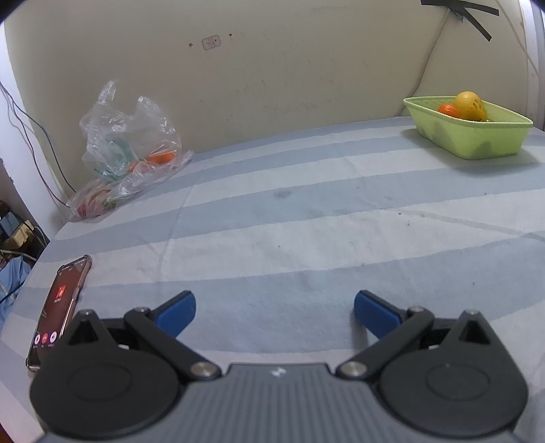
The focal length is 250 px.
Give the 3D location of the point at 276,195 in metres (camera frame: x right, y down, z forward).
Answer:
(-0.002, -0.042, 0.273)

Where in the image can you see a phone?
(59,308)

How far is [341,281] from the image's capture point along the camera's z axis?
0.168 metres

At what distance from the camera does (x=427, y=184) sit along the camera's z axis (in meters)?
0.224

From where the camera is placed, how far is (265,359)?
138 millimetres

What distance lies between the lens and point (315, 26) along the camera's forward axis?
1.102ft

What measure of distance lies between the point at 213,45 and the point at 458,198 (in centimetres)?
45.6

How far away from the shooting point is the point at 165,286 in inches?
8.12

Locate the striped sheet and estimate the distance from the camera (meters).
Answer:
[272, 218], 0.242 meters

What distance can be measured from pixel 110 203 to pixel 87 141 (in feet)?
0.460

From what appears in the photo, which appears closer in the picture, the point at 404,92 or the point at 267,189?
the point at 267,189

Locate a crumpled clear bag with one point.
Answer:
(129, 150)

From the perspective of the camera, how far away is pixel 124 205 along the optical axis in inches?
14.94

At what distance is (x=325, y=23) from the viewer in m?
0.329

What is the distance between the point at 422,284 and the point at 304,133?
367mm

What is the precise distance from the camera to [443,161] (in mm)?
251

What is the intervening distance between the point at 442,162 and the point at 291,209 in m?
0.195

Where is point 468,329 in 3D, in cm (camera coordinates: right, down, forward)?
(6.9, 3.5, 6.8)

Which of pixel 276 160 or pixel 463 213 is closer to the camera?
pixel 463 213

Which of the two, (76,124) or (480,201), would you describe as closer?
(480,201)
